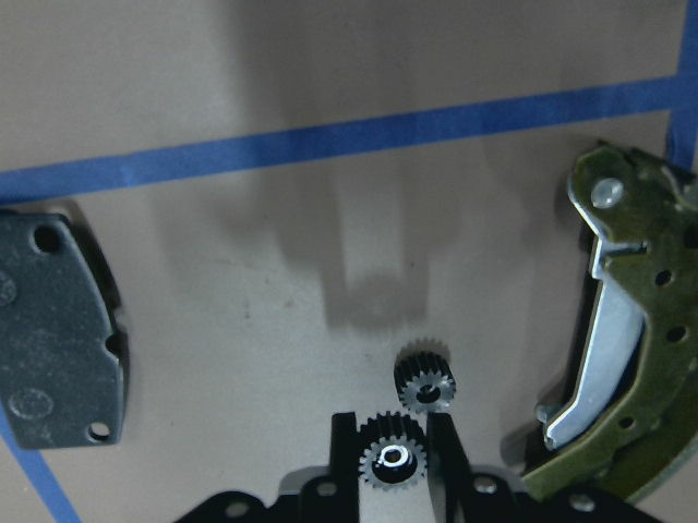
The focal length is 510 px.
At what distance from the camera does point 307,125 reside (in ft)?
0.47

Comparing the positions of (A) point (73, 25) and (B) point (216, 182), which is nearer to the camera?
(A) point (73, 25)

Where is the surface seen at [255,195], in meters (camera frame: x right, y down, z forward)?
(-0.031, -0.020, 0.154)

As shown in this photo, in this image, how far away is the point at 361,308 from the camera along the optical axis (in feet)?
0.59

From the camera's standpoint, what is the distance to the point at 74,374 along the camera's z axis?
0.17m

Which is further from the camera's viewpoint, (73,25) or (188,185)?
(188,185)

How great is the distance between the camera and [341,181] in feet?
0.51

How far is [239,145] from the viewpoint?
0.14 metres

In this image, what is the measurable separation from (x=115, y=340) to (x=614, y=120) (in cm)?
17.7

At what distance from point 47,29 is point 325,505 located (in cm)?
13.0

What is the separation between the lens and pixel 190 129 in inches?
5.58

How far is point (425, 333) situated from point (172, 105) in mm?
115

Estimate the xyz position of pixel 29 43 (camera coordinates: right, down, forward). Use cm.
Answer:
(-8.1, -5.5, 12.6)

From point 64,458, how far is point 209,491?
61 mm

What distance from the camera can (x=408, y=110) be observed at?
14.6 centimetres

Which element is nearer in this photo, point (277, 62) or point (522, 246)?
point (277, 62)

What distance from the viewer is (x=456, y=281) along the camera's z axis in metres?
0.18

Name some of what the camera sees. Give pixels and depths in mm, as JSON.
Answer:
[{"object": "small black bearing gear", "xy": [394, 463], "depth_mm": 158}, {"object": "olive-green brake shoe", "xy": [638, 360], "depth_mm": 182}]
